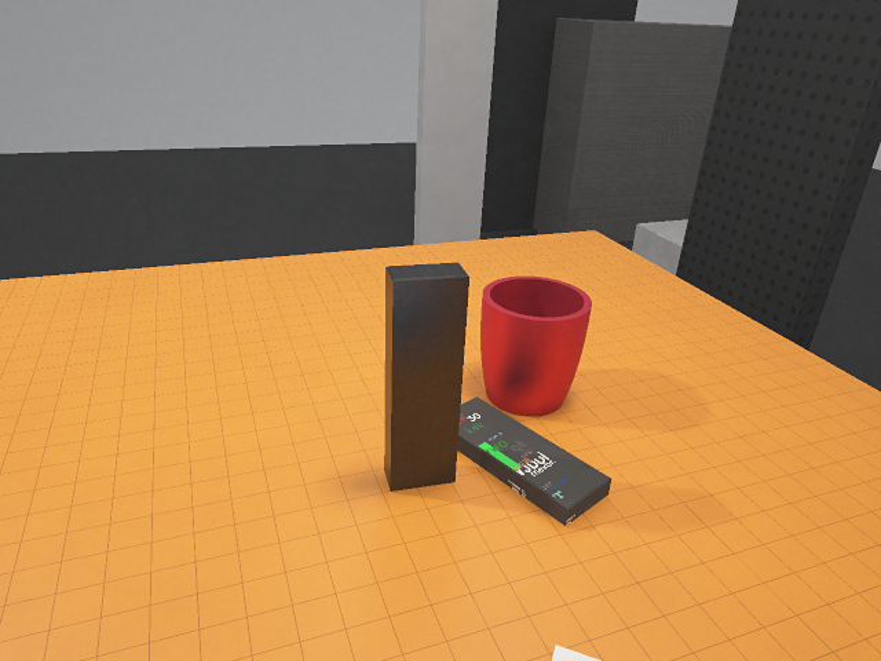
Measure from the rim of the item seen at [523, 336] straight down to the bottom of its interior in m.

0.061 m

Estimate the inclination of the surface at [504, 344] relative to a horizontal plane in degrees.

87 degrees

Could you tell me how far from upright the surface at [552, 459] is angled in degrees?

90 degrees

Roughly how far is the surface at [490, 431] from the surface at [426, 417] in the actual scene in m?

0.056 m

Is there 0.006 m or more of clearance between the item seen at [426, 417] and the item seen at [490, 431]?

yes

